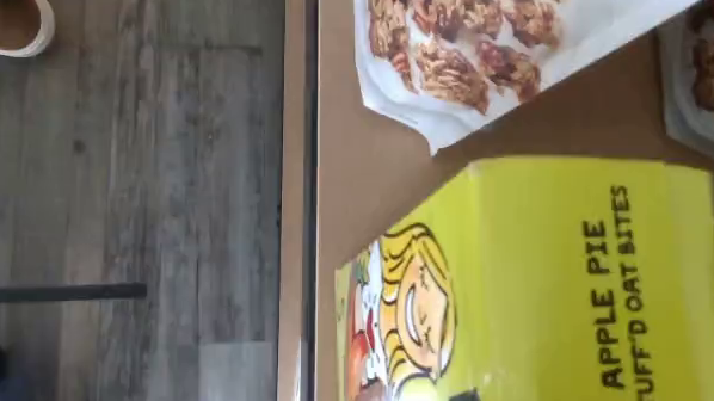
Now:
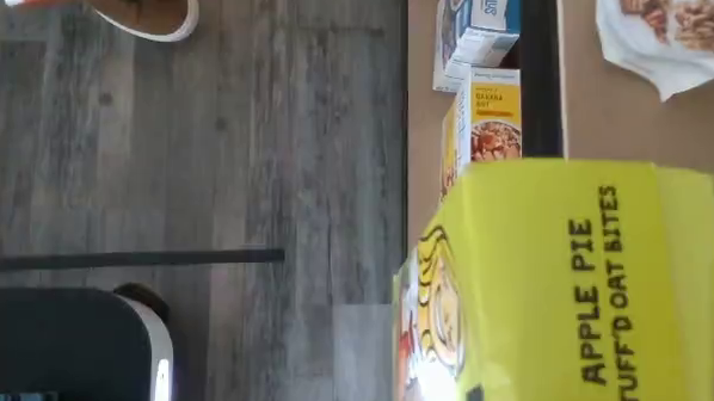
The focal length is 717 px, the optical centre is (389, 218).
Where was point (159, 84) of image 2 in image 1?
[9, 102]
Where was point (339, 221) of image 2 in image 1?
[209, 252]
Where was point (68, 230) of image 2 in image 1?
out of view
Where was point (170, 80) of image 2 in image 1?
[22, 98]
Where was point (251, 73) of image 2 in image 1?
[114, 91]
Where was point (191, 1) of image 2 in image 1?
[46, 14]
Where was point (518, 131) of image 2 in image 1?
hidden
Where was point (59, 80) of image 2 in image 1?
out of view
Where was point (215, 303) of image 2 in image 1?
[66, 344]
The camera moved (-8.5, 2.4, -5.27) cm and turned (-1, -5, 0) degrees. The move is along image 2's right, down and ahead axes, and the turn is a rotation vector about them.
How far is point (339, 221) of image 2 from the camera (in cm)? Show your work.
Match in image 1: (209, 252)
Lens distortion: small
Corrected for the turn = (209, 252) rotated by (1, 5, 0) degrees = (274, 239)
Shift in x = 274 - 339 = -65 px
Pixels from centre = 274 - 389 = -115 px
Depth = (focal length × move right - pixels from centre × move ahead) / shift = (717 × (-8.5) - (-115) × (-5.27)) / (-65) = (-6094.5 - 606.05) / (-65) = -6700.55 / (-65) = 103.1 cm
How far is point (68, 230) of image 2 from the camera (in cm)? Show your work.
Match in image 1: out of view, so can't triangulate
Depth ≈ 101.4 cm
